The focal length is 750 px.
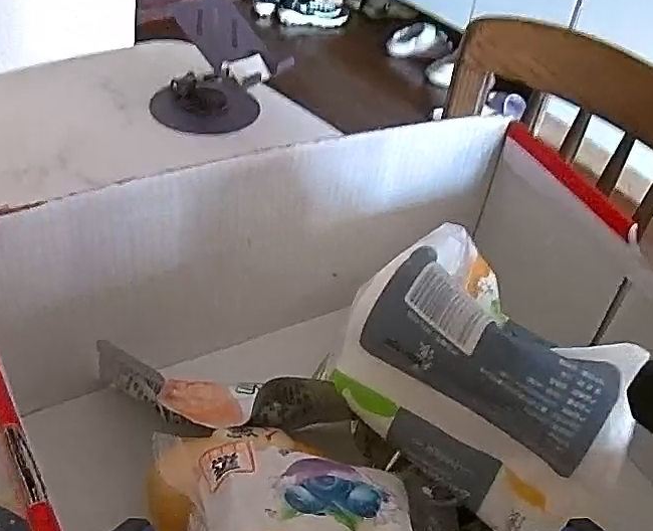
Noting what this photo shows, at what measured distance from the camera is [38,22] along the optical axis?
122.1cm

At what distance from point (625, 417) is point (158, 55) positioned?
0.509 meters

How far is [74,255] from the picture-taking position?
28.8 cm

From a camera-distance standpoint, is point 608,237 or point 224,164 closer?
point 224,164

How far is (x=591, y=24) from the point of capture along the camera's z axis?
6.291 ft

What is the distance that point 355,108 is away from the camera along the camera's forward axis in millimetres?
2189

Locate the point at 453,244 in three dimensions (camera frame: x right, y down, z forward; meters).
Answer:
(0.046, -0.008, 0.270)

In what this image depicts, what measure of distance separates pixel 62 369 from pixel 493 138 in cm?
24.0

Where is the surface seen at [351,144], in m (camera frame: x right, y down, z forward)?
(0.011, -0.055, 0.335)

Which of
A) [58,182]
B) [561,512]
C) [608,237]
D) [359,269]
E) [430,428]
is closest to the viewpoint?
[561,512]

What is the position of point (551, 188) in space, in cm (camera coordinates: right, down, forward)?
(11.1, -4.0, 36.2)

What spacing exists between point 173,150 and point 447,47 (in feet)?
6.827

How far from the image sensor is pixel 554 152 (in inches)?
14.28

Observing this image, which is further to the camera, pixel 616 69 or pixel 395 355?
pixel 616 69

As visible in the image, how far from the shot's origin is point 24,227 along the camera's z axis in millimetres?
267

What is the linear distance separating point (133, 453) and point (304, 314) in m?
0.119

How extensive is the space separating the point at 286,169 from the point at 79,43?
1.142 metres

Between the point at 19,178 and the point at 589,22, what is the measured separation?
183.4 cm

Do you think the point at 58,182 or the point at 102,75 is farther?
the point at 102,75

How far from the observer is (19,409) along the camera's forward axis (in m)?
0.318

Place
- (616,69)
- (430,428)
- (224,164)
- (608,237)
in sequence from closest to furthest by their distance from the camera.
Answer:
(430,428) → (224,164) → (608,237) → (616,69)

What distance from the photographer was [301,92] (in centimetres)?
221.5

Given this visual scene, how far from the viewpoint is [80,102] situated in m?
0.541
